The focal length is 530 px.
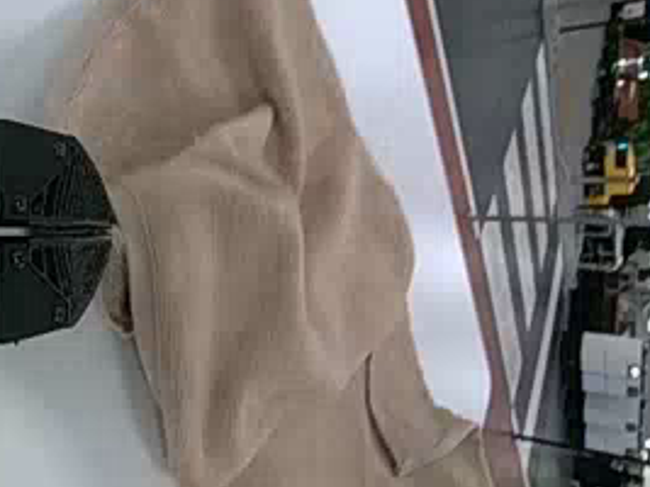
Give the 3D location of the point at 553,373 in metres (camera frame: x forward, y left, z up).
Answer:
(7.450, -3.106, -1.776)

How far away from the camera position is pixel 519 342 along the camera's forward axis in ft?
17.635

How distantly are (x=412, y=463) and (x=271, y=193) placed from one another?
36.3cm

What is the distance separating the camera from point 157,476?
11.53 inches

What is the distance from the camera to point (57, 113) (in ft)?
0.758

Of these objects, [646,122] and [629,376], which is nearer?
[629,376]

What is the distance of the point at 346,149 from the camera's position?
0.381 m

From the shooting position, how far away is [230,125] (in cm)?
28.8

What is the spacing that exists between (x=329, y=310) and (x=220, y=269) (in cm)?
10.0

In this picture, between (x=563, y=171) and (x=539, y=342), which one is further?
(x=563, y=171)

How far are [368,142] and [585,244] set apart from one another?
29.592 feet

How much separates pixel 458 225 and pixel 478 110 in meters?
0.909

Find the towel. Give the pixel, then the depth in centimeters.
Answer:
(244, 247), 29.0 centimeters

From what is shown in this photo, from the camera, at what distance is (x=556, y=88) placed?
21.584 feet

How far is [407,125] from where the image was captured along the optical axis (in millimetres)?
580

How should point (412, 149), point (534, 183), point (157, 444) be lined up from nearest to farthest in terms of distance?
point (157, 444), point (412, 149), point (534, 183)

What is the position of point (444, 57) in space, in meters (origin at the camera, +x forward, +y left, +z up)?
(3.129, -0.696, 1.099)

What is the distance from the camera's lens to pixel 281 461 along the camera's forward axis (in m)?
0.381
